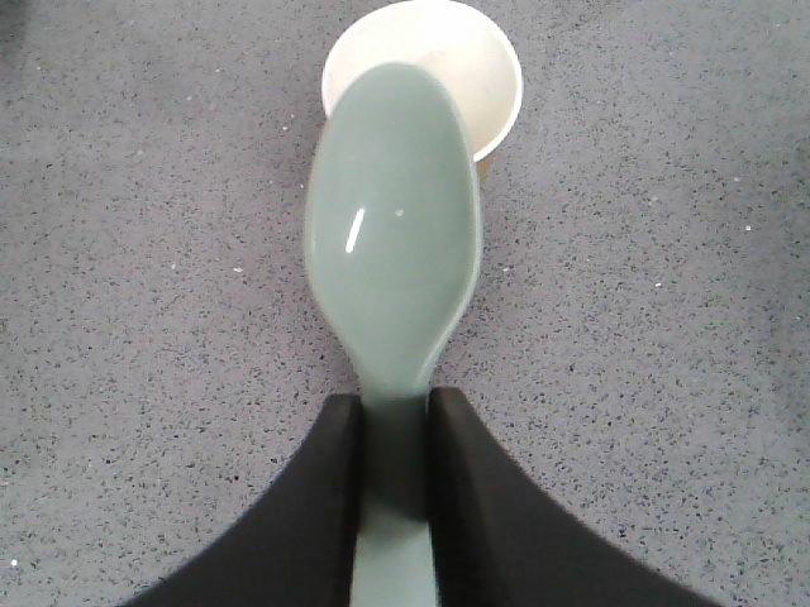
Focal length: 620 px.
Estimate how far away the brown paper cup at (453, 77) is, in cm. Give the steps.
Real span ~ 8.7 cm
Edges: (336, 42), (521, 98)
Apparent span = sqrt((521 - 336)**2 + (98 - 42)**2) = 193 px
Distance from the camera = focal length * real span / apparent span = 620 * 8.7 / 193 = 27.9 cm
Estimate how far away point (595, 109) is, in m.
0.415
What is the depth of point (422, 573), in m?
0.115
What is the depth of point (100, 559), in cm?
33.2
